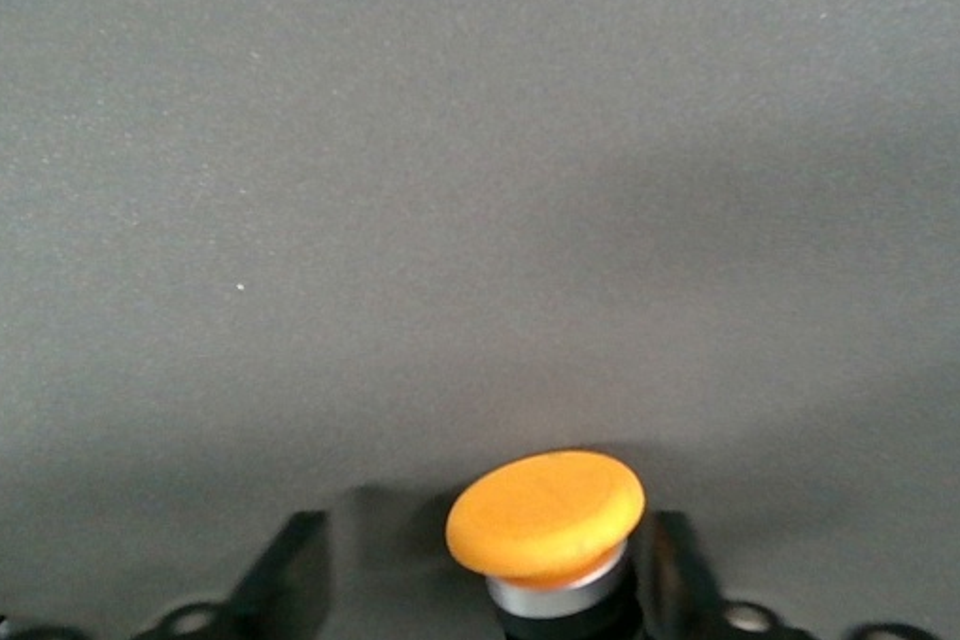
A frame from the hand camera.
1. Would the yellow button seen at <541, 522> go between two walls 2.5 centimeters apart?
no
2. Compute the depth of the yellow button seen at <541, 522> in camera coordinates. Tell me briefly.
Somewhere near 13.6 centimeters.
